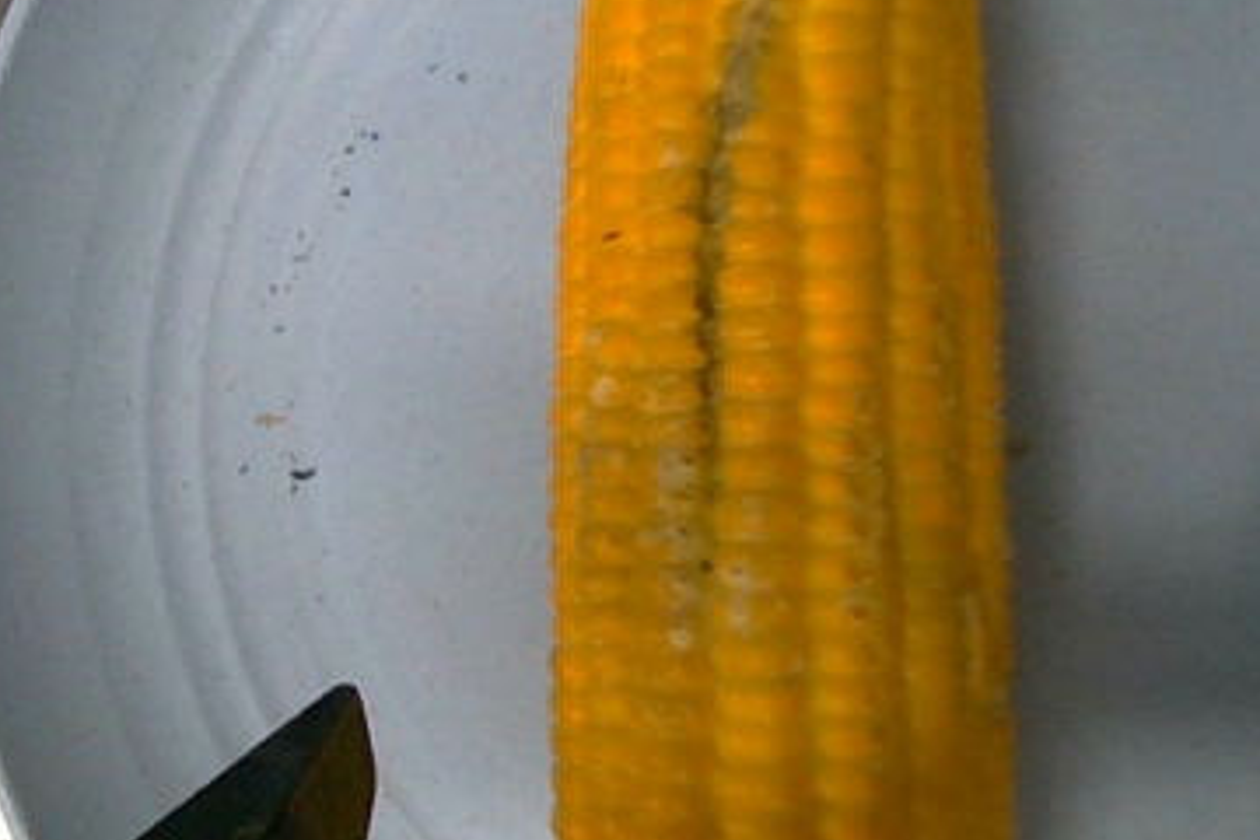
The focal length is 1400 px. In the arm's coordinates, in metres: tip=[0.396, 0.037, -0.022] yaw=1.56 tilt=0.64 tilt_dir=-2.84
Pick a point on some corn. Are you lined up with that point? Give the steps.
Corn: pixel (778, 523)
Spot straight below the gripper: (955, 678)
Offset right in the image ≈ -0.015 m
Offset up in the image ≈ 0.014 m
Image right, in the arm's axes = (cos(yaw), sin(yaw)) = (cos(1.56), sin(1.56)) = (0.011, 1.000)
Image up, in the arm's axes = (-sin(yaw), cos(yaw)) = (-1.000, 0.011)
Move = offset right · image right + offset up · image up = -0.015 · (0.011, 1.000) + 0.014 · (-1.000, 0.011) = (-0.014, -0.015) m
New position = tip + move = (0.396, 0.037) + (-0.014, -0.015) = (0.382, 0.022) m
Distance to move = √((-0.014)² + (-0.015)²) = 0.021 m
Lined up (within 0.02 m)? 0.021 ≥ 0.02, so no
